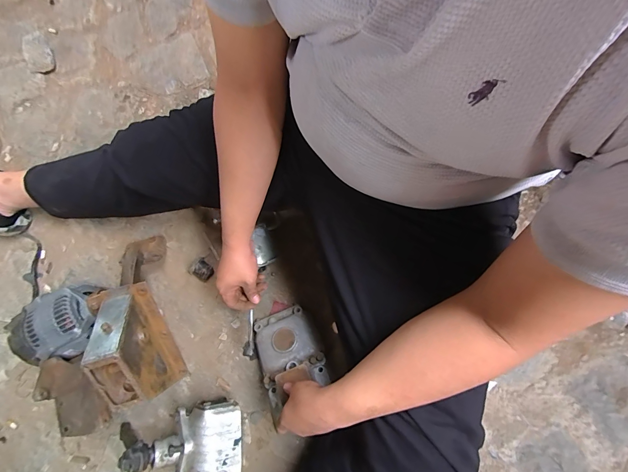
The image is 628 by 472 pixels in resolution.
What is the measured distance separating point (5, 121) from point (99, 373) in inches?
31.58

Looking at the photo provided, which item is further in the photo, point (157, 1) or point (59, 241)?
point (157, 1)

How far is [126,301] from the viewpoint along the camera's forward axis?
53.5cm

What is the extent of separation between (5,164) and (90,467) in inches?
30.13

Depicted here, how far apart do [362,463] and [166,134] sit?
59.7 cm

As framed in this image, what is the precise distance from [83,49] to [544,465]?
1459 millimetres

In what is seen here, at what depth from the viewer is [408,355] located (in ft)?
1.158

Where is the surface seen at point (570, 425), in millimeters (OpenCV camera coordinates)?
(495, 366, 595)

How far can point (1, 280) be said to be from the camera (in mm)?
713

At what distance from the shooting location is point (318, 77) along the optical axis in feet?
1.061

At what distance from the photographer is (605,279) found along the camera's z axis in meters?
0.211

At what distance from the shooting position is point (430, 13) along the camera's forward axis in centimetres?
19.5

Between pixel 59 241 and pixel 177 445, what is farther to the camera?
pixel 59 241

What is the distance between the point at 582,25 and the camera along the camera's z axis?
145mm

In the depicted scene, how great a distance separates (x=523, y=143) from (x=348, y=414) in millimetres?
351

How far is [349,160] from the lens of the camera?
343 mm

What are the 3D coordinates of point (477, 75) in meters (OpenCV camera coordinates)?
(0.106, -0.104, 0.199)

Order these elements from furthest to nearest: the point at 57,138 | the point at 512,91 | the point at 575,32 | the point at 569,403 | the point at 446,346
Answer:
the point at 57,138 → the point at 569,403 → the point at 446,346 → the point at 512,91 → the point at 575,32

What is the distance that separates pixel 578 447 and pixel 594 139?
698 mm

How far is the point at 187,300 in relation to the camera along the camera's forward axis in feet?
2.332

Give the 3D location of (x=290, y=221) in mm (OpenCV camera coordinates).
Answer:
(-60, -37, 782)

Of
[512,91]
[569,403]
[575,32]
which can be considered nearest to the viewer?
[575,32]

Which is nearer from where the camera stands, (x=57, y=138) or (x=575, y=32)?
(x=575, y=32)
